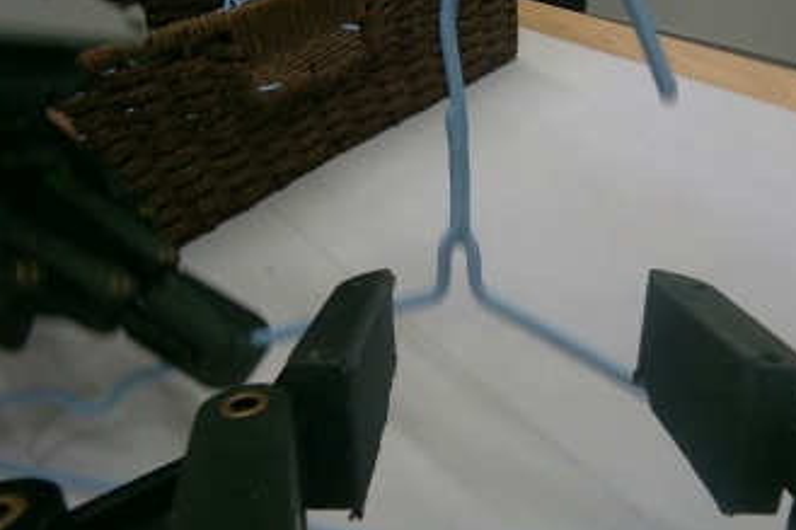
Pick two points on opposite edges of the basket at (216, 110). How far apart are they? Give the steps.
True size ~ 19.9 cm
Edge pixels: (73, 119), (400, 119)
Size in pixels = 400 - 73 = 327 px
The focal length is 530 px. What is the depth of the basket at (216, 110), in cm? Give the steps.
Depth = focal length * true size / size in pixels = 530 * 19.9 / 327 = 32.3 cm
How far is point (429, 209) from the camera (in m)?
0.324
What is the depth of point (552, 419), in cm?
22.4
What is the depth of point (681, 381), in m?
0.088
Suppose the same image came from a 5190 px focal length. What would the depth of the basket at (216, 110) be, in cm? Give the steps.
Depth = focal length * true size / size in pixels = 5190 * 19.9 / 327 = 315.8 cm
